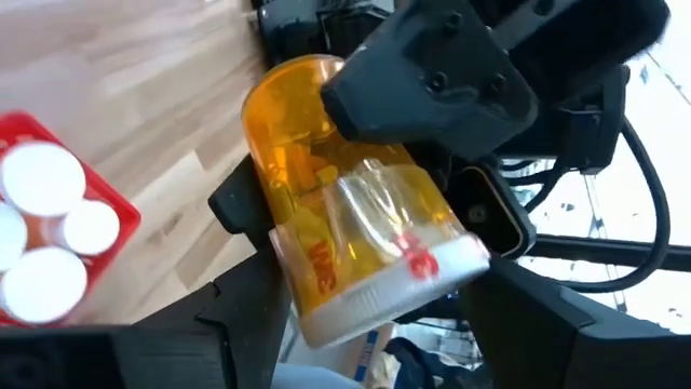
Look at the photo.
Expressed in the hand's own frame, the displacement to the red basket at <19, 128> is 21.2 centimetres to the left, 2.3 centimetres up and 11.7 centimetres forward.
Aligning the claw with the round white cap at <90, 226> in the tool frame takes 18.7 centimetres to the left and 4.4 centimetres down.
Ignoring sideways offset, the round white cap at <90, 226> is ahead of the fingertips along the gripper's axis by 11.9 centimetres.
